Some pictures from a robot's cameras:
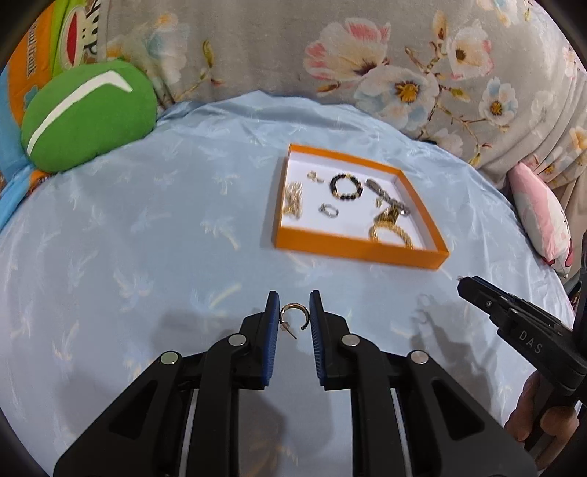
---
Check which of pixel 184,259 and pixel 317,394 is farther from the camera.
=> Pixel 184,259
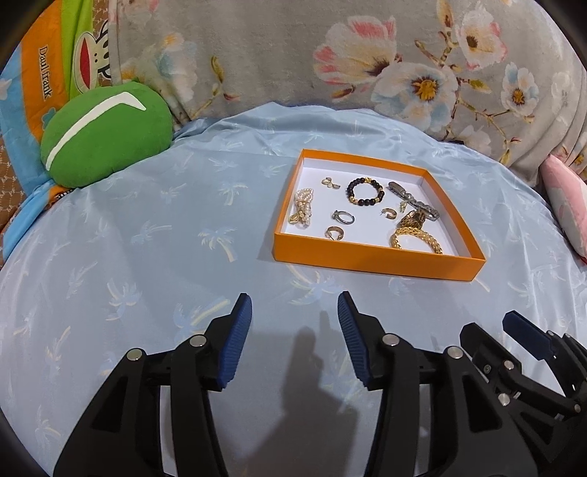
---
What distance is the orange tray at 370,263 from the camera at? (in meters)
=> 0.178 m
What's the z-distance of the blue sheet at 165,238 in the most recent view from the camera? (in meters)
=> 0.209 m
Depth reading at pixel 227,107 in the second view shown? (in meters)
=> 0.461 m
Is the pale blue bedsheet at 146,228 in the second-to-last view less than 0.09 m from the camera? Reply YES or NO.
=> NO
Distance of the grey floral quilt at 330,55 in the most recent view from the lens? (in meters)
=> 0.352 m
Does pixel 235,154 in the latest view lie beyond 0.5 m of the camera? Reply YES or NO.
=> NO
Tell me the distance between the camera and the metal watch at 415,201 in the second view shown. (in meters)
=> 0.278 m
